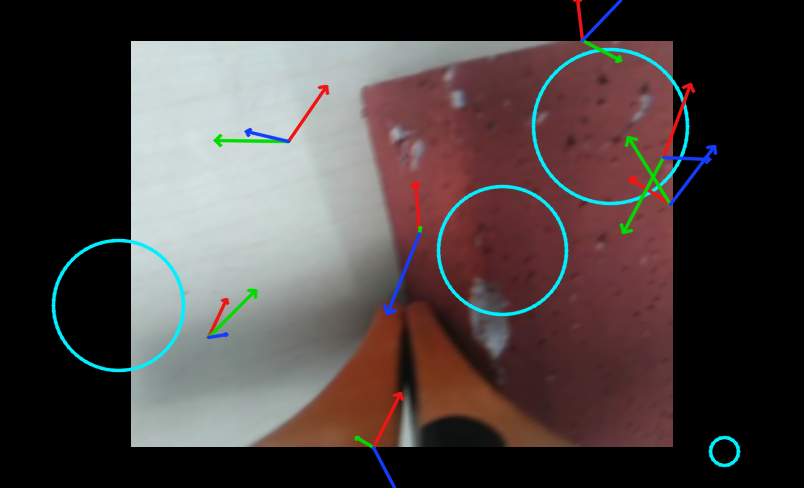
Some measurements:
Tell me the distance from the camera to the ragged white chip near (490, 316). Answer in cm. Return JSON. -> {"answer_cm": 9.0}
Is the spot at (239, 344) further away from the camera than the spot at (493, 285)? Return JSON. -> {"answer": true}
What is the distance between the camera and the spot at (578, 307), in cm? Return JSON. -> {"answer_cm": 9.8}
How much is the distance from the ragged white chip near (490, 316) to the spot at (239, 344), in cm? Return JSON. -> {"answer_cm": 7.0}
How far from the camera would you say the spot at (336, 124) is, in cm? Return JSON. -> {"answer_cm": 11.5}
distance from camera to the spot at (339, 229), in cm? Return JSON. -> {"answer_cm": 12.1}
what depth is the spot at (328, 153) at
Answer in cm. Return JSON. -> {"answer_cm": 11.6}
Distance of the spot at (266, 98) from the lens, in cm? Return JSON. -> {"answer_cm": 10.6}
